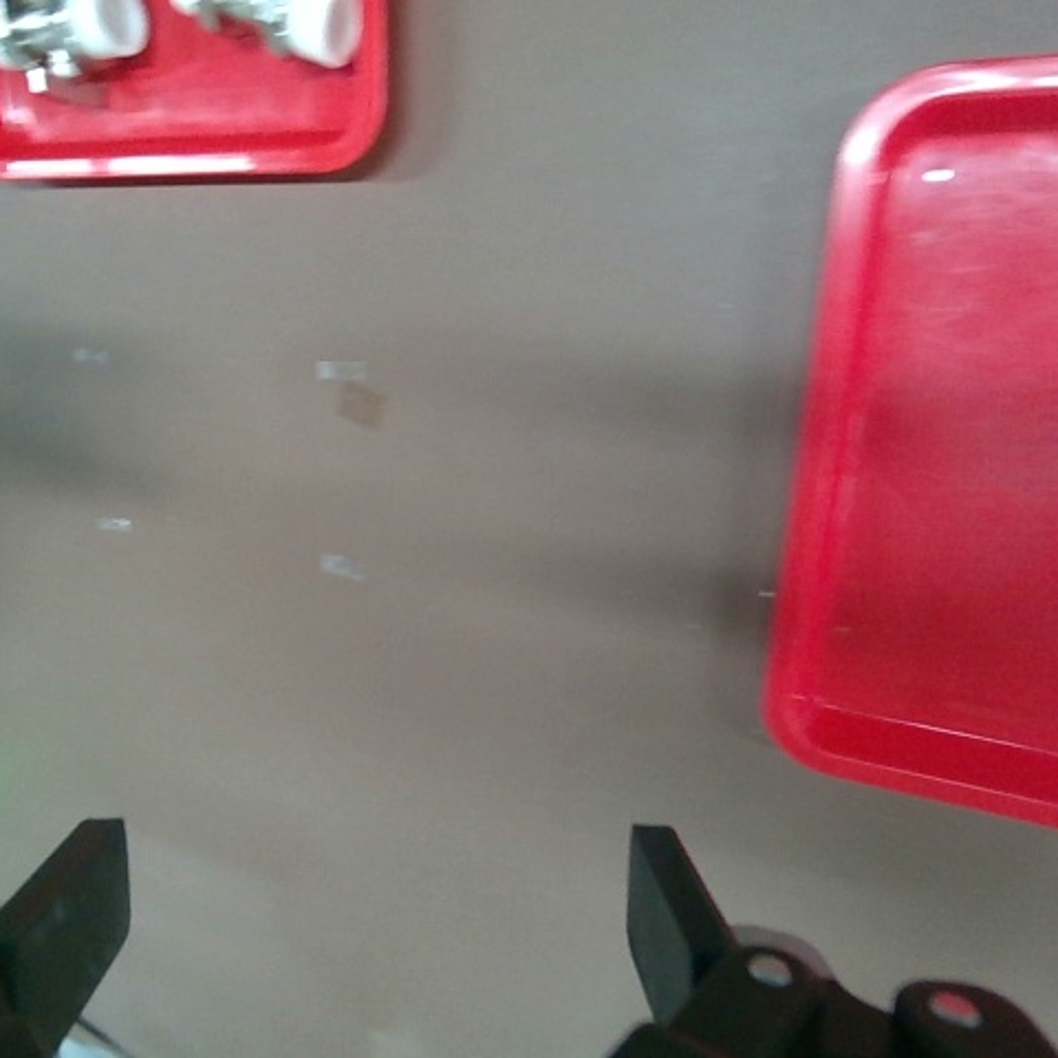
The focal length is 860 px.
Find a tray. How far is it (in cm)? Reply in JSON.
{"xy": [968, 439], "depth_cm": 39.7}
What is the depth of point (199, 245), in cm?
55.0
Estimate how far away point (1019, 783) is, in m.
0.411
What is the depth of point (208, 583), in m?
0.634
